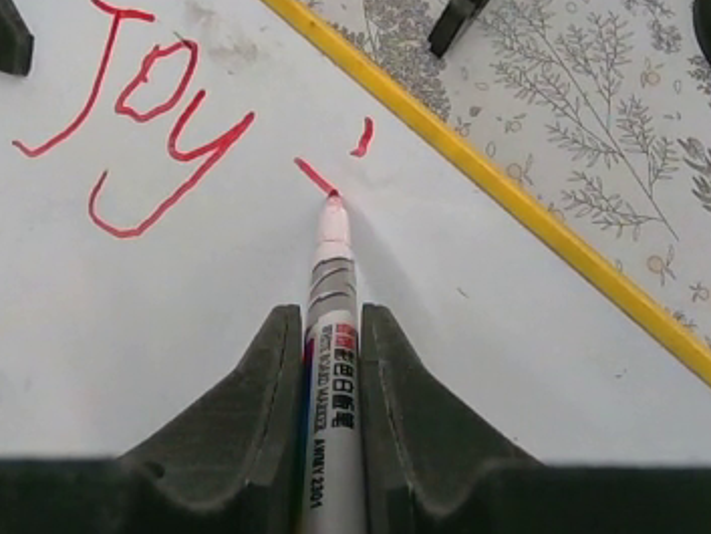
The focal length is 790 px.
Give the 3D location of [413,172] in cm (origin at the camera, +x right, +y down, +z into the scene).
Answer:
(1.5, -2.4, 19.8)

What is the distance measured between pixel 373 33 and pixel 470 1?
60mm

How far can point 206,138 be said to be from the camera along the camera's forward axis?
0.717 ft

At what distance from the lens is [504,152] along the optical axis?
17.16 inches

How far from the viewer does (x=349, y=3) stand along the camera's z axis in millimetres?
461

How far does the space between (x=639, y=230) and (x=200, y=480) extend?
388mm

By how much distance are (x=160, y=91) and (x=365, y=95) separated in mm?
62

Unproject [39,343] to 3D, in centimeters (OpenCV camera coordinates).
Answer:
(-10.4, 2.5, 26.0)

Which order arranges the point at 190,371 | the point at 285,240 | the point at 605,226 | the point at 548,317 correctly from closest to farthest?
the point at 548,317
the point at 285,240
the point at 190,371
the point at 605,226

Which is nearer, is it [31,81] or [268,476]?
[268,476]

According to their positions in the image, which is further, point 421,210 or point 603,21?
point 603,21

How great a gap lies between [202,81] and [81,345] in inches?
3.80

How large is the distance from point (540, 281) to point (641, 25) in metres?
0.317

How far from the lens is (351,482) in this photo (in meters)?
0.099

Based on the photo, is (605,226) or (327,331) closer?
(327,331)

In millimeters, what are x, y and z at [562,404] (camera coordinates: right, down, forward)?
(50, 33, 195)

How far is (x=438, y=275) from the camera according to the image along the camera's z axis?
200 millimetres

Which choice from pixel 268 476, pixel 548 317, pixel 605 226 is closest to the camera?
pixel 268 476

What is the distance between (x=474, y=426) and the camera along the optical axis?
91mm

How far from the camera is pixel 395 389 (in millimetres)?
103

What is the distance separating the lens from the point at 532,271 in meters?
0.192

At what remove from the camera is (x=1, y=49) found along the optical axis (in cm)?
23.2

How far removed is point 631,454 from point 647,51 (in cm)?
31.9
